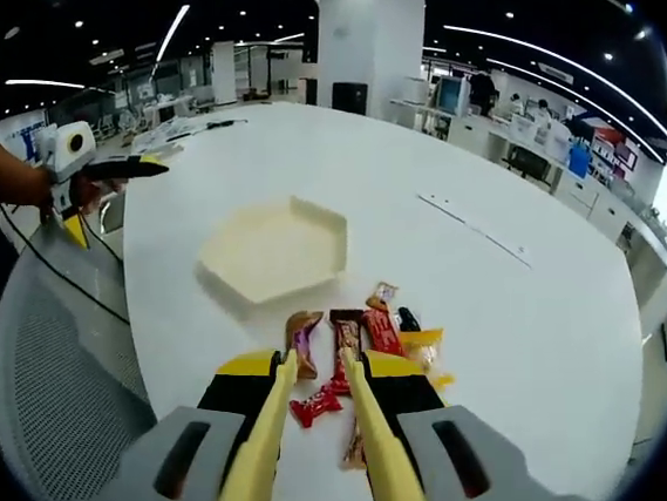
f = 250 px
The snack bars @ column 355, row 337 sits 24.7 cm from the camera.
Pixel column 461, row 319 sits 28.0 cm from the camera.
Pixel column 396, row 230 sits 41.8 cm from the camera.
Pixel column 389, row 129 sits 101.8 cm from the camera.
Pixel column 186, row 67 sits 415.6 cm from the camera.
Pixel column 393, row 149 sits 77.9 cm from the camera.
